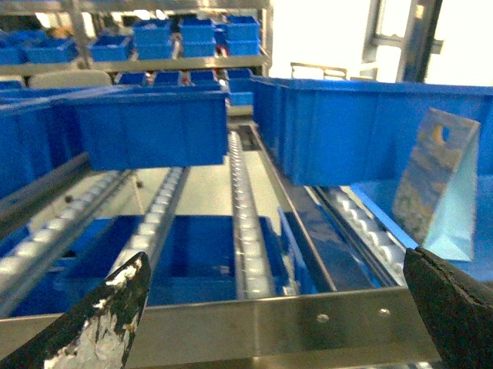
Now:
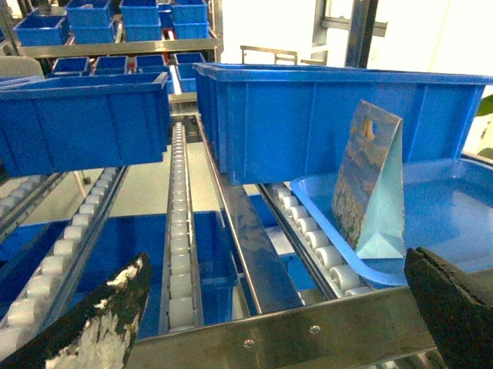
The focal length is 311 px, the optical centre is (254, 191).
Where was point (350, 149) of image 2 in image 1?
[417, 154]
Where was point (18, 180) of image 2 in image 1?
[95, 177]
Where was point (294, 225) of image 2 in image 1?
[355, 226]
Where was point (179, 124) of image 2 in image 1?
[234, 133]
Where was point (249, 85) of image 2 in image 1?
[318, 93]
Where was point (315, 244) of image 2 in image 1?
[377, 242]
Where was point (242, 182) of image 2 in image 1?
[304, 183]
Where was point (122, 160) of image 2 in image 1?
[188, 160]
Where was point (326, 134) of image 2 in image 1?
[389, 142]
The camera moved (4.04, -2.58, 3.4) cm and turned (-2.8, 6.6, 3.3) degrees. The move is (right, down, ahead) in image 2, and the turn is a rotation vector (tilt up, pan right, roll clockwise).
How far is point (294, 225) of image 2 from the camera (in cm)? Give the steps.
Match in image 1: (355, 226)
Lens distortion: small
Corrected for the turn = (355, 226) rotated by (2.8, -6.6, -3.3) degrees = (318, 205)
Shift in x = 318 − 294 = 24 px
Pixels from centre = 318 − 254 = 64 px
Depth = (focal length × move right − pixels from centre × move ahead) ÷ shift = (311 × 4.04 − 64 × 3.4) ÷ 24 = (1256.44 − 217.6) ÷ 24 = 1038.84 ÷ 24 = 43.3 cm
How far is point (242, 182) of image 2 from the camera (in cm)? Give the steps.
Match in image 1: (304, 183)
Lens distortion: small
Corrected for the turn = (304, 183) rotated by (2.8, -6.6, -3.3) degrees = (267, 166)
Shift in x = 267 − 242 = 25 px
Pixels from centre = 267 − 254 = 13 px
Depth = (focal length × move right − pixels from centre × move ahead) ÷ shift = (311 × 4.04 − 13 × 3.4) ÷ 25 = (1256.44 − 44.2) ÷ 25 = 1212.24 ÷ 25 = 48.5 cm
